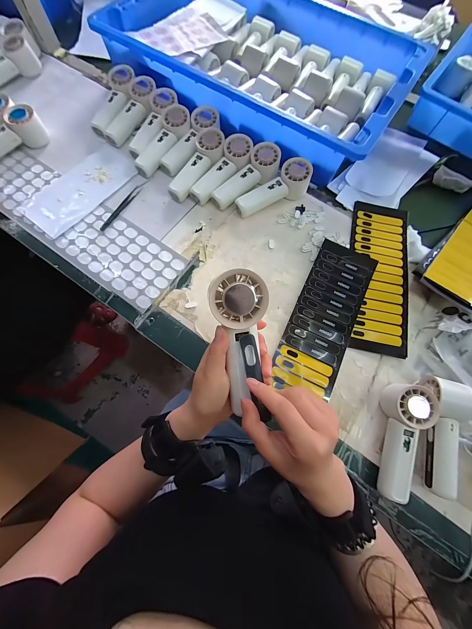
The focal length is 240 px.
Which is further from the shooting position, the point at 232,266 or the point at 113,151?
the point at 113,151

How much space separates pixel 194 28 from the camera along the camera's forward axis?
0.627 meters

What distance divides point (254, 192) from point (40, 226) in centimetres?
42.3

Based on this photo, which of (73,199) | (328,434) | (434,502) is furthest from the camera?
(73,199)

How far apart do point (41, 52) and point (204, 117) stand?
1.854 feet

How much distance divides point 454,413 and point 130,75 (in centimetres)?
92.2

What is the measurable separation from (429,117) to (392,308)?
525 millimetres

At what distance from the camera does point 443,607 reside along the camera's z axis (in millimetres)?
1089

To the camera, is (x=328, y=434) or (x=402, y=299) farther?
(x=402, y=299)

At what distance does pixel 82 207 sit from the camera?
48.9cm

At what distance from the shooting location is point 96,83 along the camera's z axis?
63.4 cm

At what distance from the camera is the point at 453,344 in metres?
0.422

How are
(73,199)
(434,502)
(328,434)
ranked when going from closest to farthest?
(328,434) → (434,502) → (73,199)

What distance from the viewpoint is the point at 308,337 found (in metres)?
0.417

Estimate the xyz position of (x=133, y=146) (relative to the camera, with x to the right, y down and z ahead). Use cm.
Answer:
(-21.6, -35.4, 51.5)

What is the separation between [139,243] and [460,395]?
59.0cm

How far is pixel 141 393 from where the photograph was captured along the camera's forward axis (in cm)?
108.5

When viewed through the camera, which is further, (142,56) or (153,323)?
(142,56)

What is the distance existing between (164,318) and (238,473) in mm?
277

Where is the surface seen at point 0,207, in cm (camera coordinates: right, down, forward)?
(-47.3, -21.6, 49.1)

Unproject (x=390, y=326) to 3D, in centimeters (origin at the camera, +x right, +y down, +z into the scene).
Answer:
(27.0, 2.2, 42.7)

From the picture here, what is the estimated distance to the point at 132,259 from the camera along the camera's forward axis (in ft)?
1.496

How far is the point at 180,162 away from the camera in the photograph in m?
0.514
